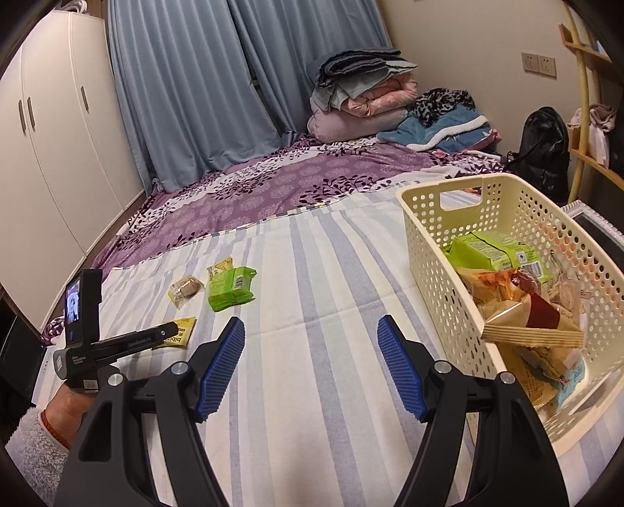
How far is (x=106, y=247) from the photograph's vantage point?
0.859 metres

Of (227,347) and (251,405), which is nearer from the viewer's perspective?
(227,347)

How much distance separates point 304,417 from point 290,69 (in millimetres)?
1655

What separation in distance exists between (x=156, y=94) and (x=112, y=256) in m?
1.015

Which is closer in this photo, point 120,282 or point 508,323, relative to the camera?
point 508,323

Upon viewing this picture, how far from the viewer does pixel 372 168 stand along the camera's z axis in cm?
85.3

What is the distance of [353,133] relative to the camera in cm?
118.0

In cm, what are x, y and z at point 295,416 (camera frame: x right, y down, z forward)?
(-1.5, 14.9, 18.8)

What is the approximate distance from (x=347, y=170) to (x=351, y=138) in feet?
1.441

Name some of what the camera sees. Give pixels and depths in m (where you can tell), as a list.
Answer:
- cream perforated basket (433, 250): 0.170 m
- green pack (495, 252): 0.190 m
- wooden shelf (593, 156)
- black bag (546, 148)

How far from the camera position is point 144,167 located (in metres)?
1.201

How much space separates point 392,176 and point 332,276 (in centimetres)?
59.2

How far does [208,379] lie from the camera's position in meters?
0.072

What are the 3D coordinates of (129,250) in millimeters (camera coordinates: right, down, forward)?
(-811, -29, 844)

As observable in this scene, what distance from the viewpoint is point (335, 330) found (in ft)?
0.846

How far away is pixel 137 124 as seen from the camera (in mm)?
1067

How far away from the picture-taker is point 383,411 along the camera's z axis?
0.566 ft
